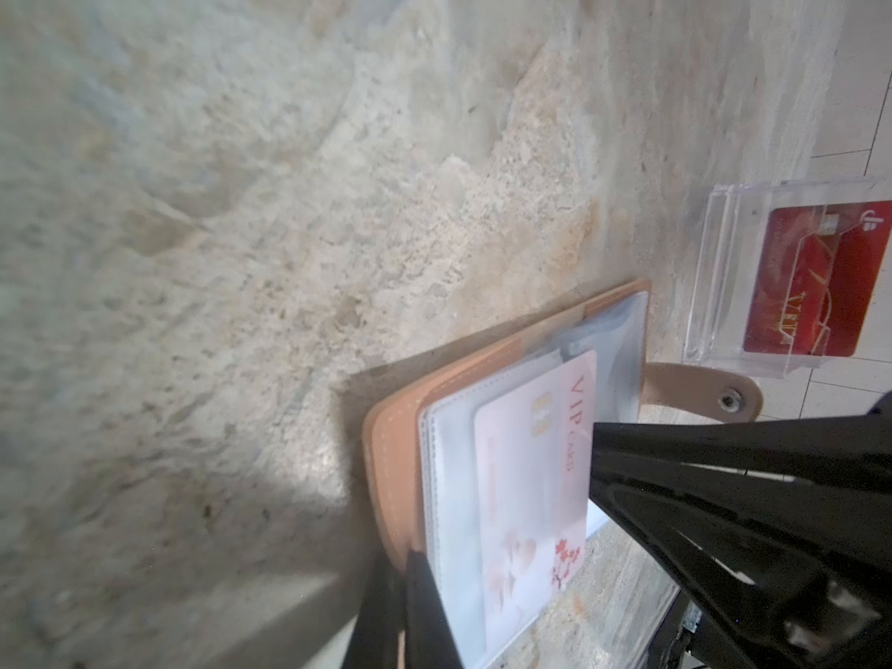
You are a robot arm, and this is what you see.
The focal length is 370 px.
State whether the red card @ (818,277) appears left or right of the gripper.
Right.

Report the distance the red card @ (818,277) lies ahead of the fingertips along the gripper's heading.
6.1 inches.

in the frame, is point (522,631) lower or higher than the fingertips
Lower.

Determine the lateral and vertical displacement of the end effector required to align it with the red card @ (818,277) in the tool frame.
Right by 10.0 inches; up by 1.0 inches.

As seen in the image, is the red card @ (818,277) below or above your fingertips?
Above.

